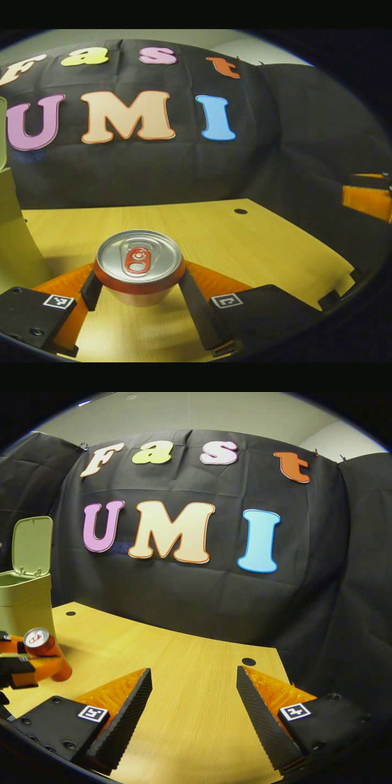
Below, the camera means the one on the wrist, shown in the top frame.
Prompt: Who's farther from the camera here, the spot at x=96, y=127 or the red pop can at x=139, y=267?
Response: The spot at x=96, y=127.

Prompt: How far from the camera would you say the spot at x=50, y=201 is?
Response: 0.55 metres.

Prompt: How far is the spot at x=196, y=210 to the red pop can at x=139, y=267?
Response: 0.61 metres.

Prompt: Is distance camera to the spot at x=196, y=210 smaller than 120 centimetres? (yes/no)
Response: Yes.

